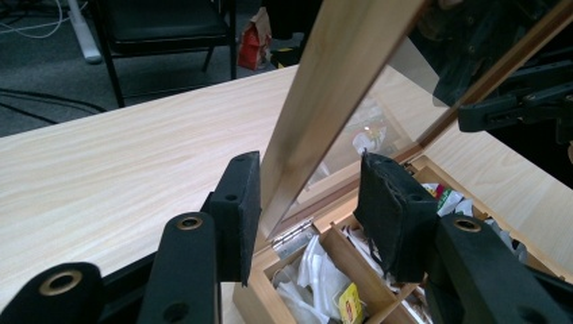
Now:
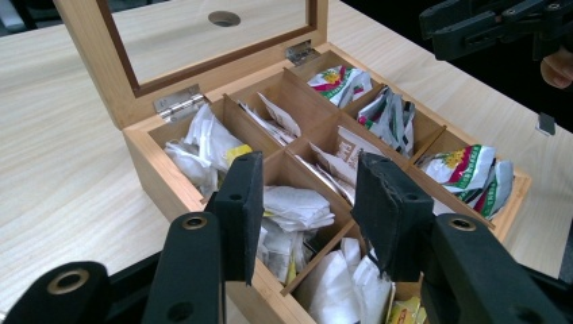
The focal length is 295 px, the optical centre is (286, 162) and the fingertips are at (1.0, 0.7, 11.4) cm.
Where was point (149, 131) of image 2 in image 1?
[265, 269]
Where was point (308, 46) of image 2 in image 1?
[408, 162]
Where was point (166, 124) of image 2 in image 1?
[280, 260]
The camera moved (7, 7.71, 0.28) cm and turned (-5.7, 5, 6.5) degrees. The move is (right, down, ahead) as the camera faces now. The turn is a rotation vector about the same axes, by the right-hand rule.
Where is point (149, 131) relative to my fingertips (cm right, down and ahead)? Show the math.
In image 1: (265, 269)
Lens distortion: small
Corrected for the turn = (265, 269) rotated by (5.7, -5, -6.5) degrees = (250, 241)
Parallax in y = 241 - 131 = 110 px
Pixels from centre = 241 - 162 = 79 px
Depth = (focal length · move down - pixels from centre · move ahead) / parallax = (295 · 7.71 - 79 · 0.28) / 110 = (2274.45 - 22.12) / 110 = 2252.33 / 110 = 20.5 cm
Right of the camera = (x - centre x) · depth / focal length = (149 - 286) · 20.5 / 295 = -9.5 cm
Down from the camera = (y - centre y) · depth / focal length = (131 - 162) · 20.5 / 295 = -2.2 cm
Offset = (right, down, depth) - fingertips = (-9.5, -2.2, 20.5) - (1.0, 0.7, 11.4) = (-10.5, -2.9, 9.1) cm
Between the fingers? no
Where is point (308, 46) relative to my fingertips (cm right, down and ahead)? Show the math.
In image 1: (408, 162)
Lens distortion: small
Corrected for the turn = (408, 162) rotated by (5.7, -5, -6.5) degrees = (377, 121)
Parallax in y = 121 - 46 = 75 px
Pixels from centre = 121 - 162 = -41 px
Depth = (focal length · move down - pixels from centre · move ahead) / parallax = (295 · 7.71 - (-41) · 0.28) / 75 = (2274.45 - (-11.48)) / 75 = 2285.93 / 75 = 30.5 cm
Right of the camera = (x - centre x) · depth / focal length = (308 - 286) · 30.5 / 295 = 2.3 cm
Down from the camera = (y - centre y) · depth / focal length = (46 - 162) · 30.5 / 295 = -12.0 cm
Offset = (right, down, depth) - fingertips = (2.3, -12.0, 30.5) - (1.0, 0.7, 11.4) = (1.3, -12.7, 19.1) cm
Between the fingers? no
